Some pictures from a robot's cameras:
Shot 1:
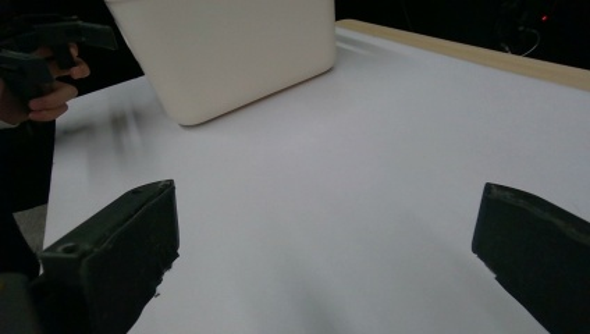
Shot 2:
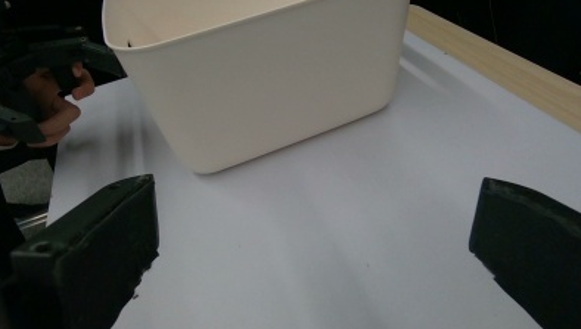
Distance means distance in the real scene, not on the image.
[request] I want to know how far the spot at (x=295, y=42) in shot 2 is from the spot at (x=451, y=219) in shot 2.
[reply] About 7.4 inches.
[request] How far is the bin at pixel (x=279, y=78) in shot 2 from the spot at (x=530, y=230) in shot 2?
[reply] It comes to 8.8 inches.
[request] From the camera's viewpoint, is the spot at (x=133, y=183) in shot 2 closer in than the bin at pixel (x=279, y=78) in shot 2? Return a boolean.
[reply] True
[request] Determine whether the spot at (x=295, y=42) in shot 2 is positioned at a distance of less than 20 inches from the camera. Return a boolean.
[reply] True
